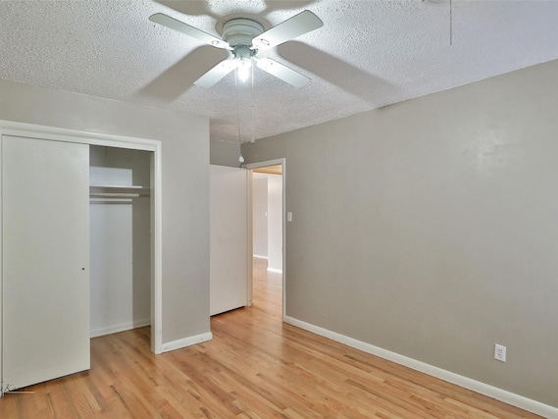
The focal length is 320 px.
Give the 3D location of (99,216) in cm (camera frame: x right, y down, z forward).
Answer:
(-213, 8, 375)

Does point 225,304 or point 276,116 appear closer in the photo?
point 276,116

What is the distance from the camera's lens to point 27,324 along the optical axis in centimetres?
257

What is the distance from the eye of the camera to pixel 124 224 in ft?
12.9

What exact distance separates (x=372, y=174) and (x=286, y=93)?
4.01 feet

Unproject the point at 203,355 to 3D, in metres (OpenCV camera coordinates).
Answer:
(-0.76, 1.46, 3.21)

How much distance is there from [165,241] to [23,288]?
3.98ft

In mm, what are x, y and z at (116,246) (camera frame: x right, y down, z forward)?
(-1994, 455, 3880)

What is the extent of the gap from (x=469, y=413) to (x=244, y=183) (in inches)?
141

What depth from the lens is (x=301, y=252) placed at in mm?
4108

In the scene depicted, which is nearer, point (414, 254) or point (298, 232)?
point (414, 254)

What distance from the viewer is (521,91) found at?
97.8 inches

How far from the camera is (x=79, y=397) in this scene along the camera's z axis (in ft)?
8.07

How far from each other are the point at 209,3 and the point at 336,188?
2464 mm

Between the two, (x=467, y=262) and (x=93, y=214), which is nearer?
(x=467, y=262)

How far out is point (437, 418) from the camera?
2295 millimetres

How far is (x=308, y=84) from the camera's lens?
2.70 meters

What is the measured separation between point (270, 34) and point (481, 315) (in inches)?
103

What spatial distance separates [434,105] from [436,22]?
122 centimetres

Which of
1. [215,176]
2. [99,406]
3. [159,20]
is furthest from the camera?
[215,176]

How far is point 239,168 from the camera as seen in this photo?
480 centimetres

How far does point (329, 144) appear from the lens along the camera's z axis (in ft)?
12.4

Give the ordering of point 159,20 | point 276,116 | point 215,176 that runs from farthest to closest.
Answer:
1. point 215,176
2. point 276,116
3. point 159,20
